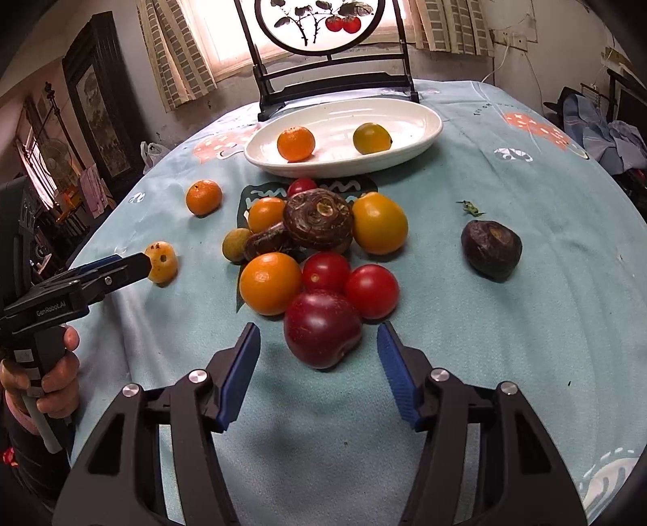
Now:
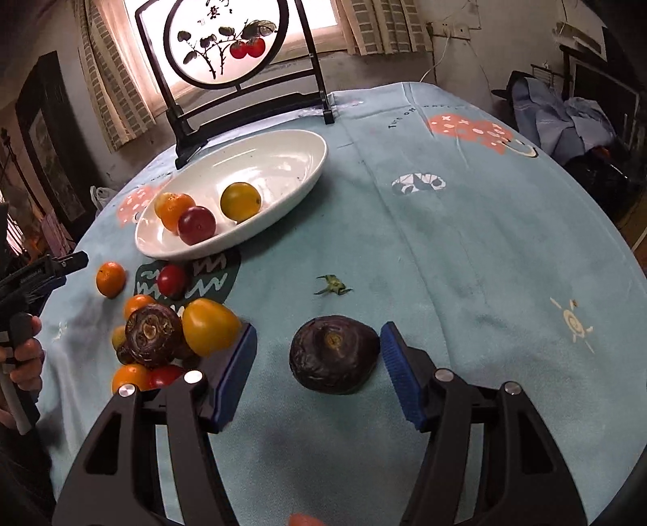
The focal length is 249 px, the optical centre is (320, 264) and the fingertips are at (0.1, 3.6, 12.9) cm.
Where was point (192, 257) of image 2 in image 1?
[322, 176]
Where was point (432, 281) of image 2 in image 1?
[534, 218]
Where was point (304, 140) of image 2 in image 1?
[413, 108]
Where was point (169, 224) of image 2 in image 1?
[288, 150]
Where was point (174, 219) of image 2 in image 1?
[296, 146]
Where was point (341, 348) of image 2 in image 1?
[502, 238]
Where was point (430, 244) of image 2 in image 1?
[529, 195]
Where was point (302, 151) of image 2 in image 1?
[414, 116]
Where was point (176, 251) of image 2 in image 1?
[309, 167]
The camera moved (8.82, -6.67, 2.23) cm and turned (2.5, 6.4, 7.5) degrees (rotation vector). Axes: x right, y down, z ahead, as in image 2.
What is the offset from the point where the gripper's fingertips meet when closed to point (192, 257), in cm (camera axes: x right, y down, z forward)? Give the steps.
Match in image 1: (322, 176)
Lens distortion: too large to triangulate
Estimated depth ≈ 19.8 cm
Right of the camera ≈ -11.3 cm
Down from the camera ≈ -0.5 cm
Offset = (right, down, depth) - fingertips = (-11.3, -0.5, 19.8) - (0.1, 3.6, 12.9) = (-11.4, -4.1, 6.9) cm
Would closing now pinch that exact spot? no
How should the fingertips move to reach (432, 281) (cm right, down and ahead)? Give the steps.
Match in image 1: (534, 218)
Lens distortion: too large to triangulate
Estimated depth ≈ 15.0 cm
Right of the camera ≈ 7.3 cm
Down from the camera ≈ 1.1 cm
Offset = (right, down, depth) - fingertips = (7.3, 1.1, 15.0) - (0.1, 3.6, 12.9) = (7.2, -2.5, 2.1) cm
Would closing now pinch that exact spot? no
